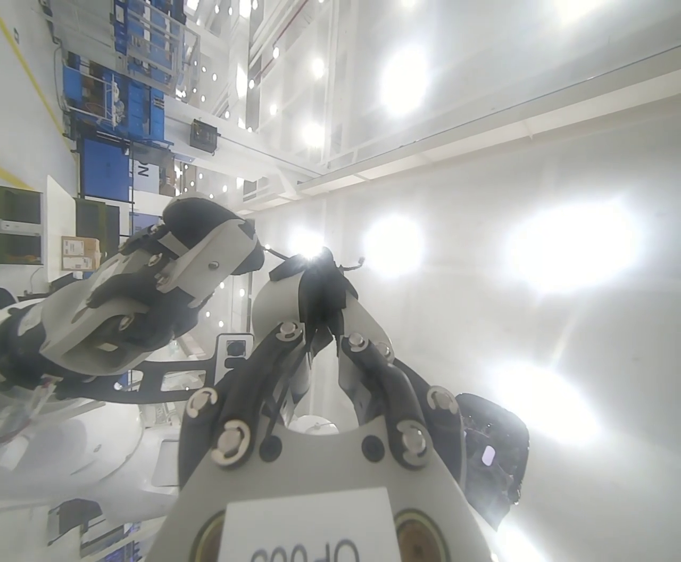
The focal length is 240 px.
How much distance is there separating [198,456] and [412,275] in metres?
2.68

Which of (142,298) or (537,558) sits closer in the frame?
(142,298)

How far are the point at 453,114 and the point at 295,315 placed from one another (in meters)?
2.79

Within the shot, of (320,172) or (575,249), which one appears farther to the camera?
(320,172)

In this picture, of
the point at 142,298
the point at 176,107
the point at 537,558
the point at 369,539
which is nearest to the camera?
the point at 369,539

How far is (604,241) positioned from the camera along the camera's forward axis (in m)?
1.34

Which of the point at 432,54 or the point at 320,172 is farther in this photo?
the point at 320,172

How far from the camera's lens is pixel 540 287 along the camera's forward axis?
68.03 inches

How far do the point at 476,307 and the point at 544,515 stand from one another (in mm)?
1552

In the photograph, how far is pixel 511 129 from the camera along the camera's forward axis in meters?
1.61

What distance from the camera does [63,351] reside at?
13.0 cm

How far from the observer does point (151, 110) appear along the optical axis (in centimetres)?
275.6

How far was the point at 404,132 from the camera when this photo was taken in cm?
247.0

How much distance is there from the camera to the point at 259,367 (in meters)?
0.08

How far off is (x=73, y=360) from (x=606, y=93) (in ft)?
7.20

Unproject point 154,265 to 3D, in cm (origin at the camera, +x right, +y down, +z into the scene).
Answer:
(-11.2, -0.9, 15.4)

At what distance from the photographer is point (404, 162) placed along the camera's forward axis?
2.24 metres

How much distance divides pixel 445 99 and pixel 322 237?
2.07 metres

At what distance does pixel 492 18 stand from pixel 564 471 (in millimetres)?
3541

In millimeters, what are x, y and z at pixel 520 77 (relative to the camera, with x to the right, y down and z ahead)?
(1454, -1518, 1785)

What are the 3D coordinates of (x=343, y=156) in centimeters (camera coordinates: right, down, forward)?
(21.8, -163.1, 314.3)

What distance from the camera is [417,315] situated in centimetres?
253.5

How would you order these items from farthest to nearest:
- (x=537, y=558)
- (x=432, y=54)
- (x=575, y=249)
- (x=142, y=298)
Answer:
(x=432, y=54) → (x=537, y=558) → (x=575, y=249) → (x=142, y=298)
